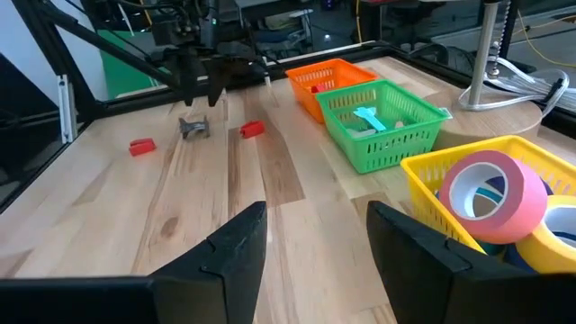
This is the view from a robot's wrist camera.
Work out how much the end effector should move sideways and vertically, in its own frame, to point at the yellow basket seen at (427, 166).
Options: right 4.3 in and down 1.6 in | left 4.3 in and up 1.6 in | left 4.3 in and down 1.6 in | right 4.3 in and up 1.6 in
right 4.3 in and down 1.6 in
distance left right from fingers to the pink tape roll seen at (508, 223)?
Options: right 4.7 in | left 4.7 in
right 4.7 in
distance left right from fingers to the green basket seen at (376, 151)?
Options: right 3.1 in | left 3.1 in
right 3.1 in
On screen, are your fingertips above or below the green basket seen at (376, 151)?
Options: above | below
below
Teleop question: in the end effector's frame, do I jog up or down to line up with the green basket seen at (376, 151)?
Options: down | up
down
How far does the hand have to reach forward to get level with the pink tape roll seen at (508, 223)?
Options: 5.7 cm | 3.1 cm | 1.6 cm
5.7 cm
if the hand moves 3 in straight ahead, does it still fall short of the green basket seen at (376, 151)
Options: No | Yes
Yes
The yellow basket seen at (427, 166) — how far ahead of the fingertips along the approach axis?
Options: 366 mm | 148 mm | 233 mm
148 mm
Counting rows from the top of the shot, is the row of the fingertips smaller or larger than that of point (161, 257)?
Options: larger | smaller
smaller
